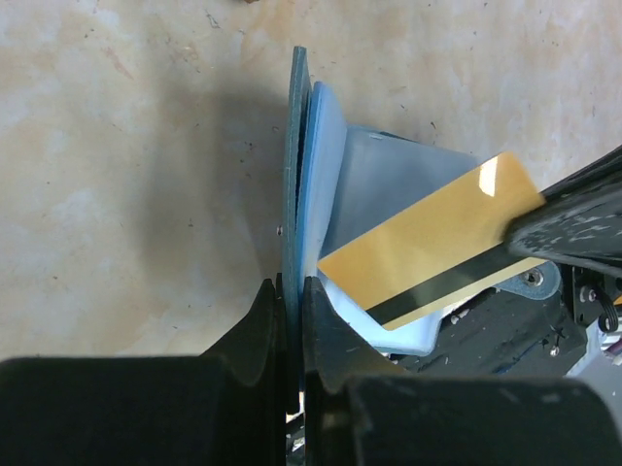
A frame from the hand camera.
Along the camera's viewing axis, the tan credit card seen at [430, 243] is 163 millimeters out.
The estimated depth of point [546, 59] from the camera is 285 millimeters.
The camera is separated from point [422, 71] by 219 millimeters.
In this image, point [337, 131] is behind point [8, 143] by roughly 37 millimeters.
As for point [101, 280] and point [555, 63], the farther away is point [555, 63].
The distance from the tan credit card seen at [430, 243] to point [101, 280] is 121 millimeters.
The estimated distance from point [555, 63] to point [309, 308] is 283 millimeters.
